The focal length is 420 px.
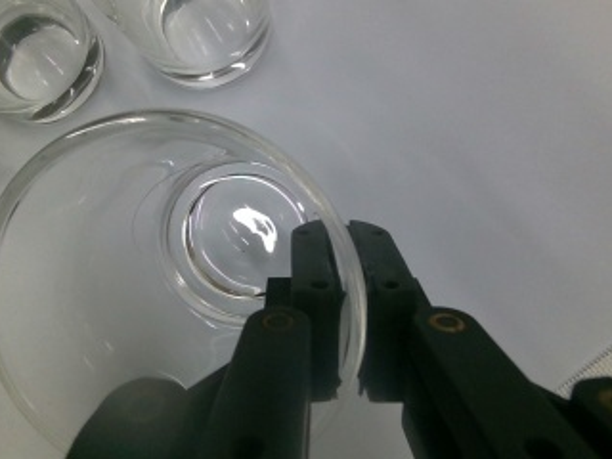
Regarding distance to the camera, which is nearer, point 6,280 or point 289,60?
point 6,280

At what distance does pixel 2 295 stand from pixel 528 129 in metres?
0.240

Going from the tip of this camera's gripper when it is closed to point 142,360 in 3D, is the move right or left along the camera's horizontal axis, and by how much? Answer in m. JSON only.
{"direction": "left", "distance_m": 0.071}

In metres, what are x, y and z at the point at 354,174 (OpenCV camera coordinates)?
(0.023, -0.026, 0.196)

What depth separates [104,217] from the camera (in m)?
0.168

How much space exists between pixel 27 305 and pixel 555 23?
0.269 metres

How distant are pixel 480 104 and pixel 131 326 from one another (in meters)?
0.184

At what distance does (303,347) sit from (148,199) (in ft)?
0.406

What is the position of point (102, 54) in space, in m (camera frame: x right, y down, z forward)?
(-0.102, -0.088, 0.206)

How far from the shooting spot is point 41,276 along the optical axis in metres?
0.166

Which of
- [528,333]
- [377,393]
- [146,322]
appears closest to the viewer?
[377,393]

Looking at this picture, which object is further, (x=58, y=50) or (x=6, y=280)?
(x=58, y=50)

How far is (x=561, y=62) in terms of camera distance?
19.8 centimetres

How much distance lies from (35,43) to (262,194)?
0.502 feet

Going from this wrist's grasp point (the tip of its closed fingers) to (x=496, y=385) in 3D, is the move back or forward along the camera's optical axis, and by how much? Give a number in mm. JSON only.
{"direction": "back", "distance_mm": 55}

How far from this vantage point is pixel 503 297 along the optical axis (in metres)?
0.187

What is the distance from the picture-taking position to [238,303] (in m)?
0.165

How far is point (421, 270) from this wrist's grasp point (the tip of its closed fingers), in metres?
0.090

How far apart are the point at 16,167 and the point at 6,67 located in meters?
0.053

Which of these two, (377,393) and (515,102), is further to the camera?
(515,102)

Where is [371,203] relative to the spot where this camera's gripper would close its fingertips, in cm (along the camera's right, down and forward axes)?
(2.4, -1.8, 8.2)

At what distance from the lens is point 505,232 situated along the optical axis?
0.190m

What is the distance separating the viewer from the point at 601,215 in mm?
189

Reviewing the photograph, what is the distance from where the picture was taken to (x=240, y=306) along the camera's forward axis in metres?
0.165

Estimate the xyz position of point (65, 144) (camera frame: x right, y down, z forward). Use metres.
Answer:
(-0.096, -0.034, 0.164)

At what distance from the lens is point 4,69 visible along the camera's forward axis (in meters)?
0.209

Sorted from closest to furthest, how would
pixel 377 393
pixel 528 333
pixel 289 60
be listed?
pixel 377 393 < pixel 528 333 < pixel 289 60
